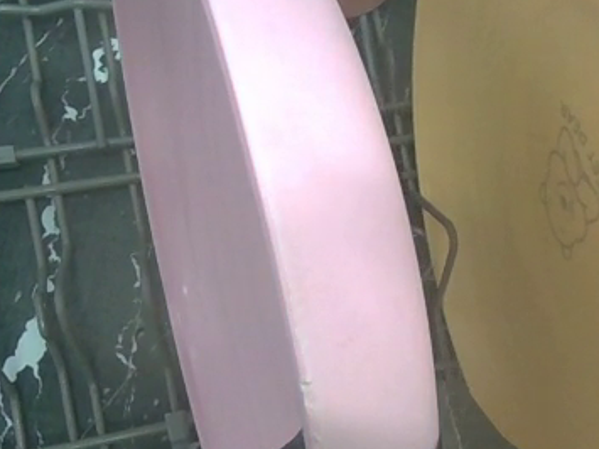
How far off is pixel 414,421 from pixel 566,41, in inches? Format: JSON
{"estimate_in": 6.1}
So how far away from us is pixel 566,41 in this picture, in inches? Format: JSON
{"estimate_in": 8.4}
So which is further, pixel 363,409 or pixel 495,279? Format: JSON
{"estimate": "pixel 495,279"}
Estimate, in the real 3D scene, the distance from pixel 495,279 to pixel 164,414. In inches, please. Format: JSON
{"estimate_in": 5.6}
